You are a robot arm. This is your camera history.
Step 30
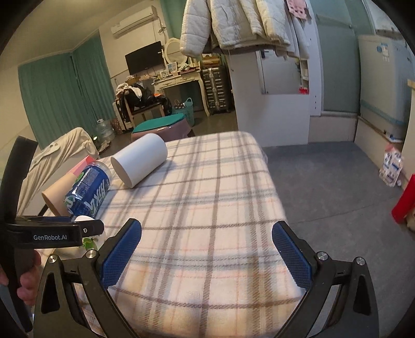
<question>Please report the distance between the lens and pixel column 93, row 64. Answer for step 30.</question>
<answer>About 216.1 cm</answer>
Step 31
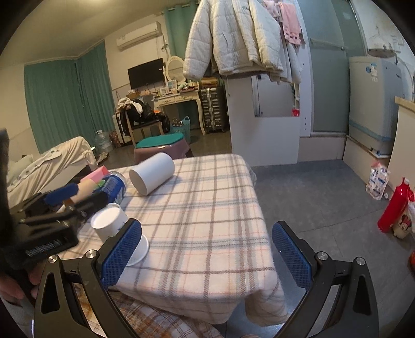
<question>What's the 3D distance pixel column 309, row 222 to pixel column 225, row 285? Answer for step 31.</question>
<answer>About 85.6 cm</answer>
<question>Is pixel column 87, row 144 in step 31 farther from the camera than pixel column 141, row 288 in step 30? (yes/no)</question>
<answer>Yes</answer>
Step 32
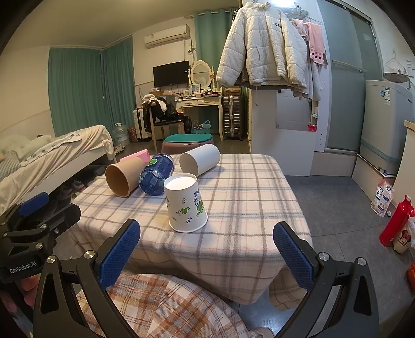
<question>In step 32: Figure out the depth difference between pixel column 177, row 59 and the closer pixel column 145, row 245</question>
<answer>About 214.5 cm</answer>
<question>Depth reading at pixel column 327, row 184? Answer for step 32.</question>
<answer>About 121.6 cm</answer>
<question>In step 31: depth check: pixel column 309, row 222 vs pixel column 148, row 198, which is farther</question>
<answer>Pixel column 309, row 222</answer>
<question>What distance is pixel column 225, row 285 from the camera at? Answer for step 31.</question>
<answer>About 16.4 cm</answer>
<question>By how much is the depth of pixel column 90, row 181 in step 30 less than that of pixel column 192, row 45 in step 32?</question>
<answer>197.7 cm</answer>
